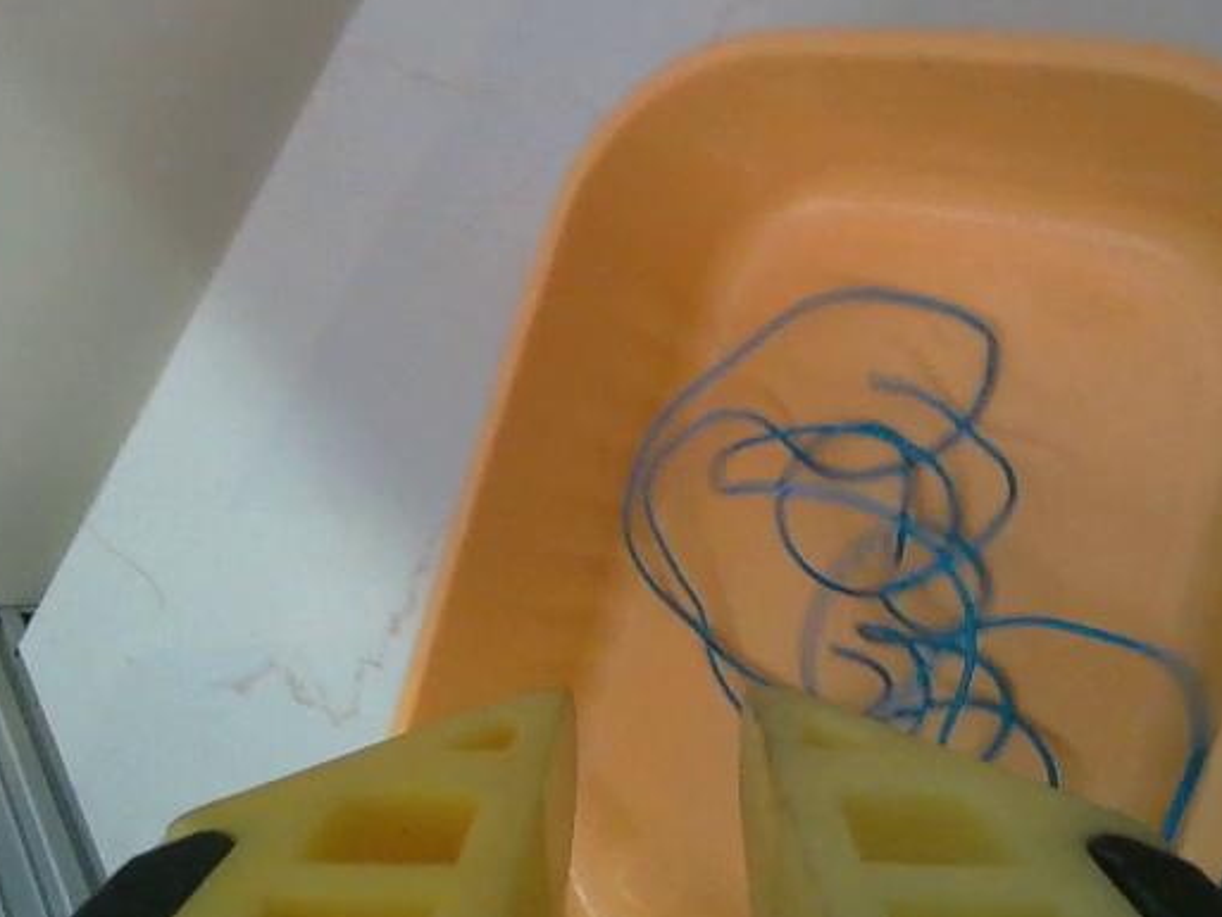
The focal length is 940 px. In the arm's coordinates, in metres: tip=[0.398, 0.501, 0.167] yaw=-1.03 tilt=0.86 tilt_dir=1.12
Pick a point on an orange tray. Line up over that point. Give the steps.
Orange tray: at (580, 234)
Spot straight below the gripper: (991, 668)
Error right in the image ≈ -0.076 m
Error up in the image ≈ 0.101 m
Image right, in the arm's axes = (cos(yaw), sin(yaw)) = (cos(-1.03), sin(-1.03)) = (0.515, -0.857)
Image up, in the arm's axes = (-sin(yaw), cos(yaw)) = (0.857, 0.515)
Move = error right * image right + error up * image up = -0.076 * (0.515, -0.857) + 0.101 * (0.857, 0.515) = (0.047, 0.117) m
Goal = tip + move = (0.398, 0.501) + (0.047, 0.117) = (0.445, 0.618) m
Distance to move = sqrt(0.047^2 + 0.117^2) = 0.126 m
Already lined up (within 0.02 m)? 0.126 >= 0.02, so no
